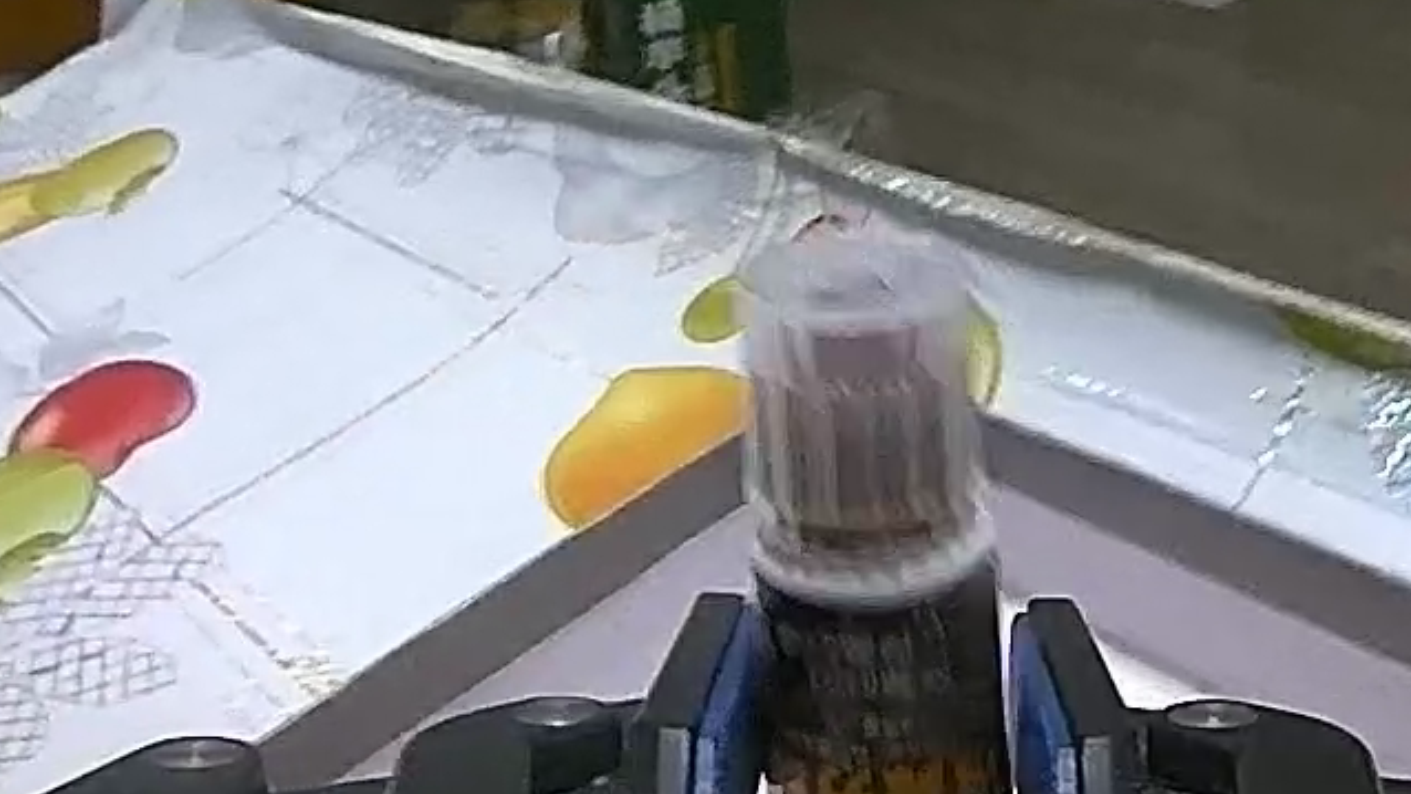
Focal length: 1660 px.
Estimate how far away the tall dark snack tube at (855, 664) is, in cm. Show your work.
Actual size: about 1.8 cm
Endpoints: (772, 671), (995, 654)
Apparent size = sqrt((995 - 772)^2 + (671 - 654)^2) = 224 px
Distance from the camera = focal length * actual size / apparent size = 1660 * 1.8 / 224 = 13.3 cm
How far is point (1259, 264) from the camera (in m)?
1.822
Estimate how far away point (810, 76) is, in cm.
243.8
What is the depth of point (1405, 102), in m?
2.114
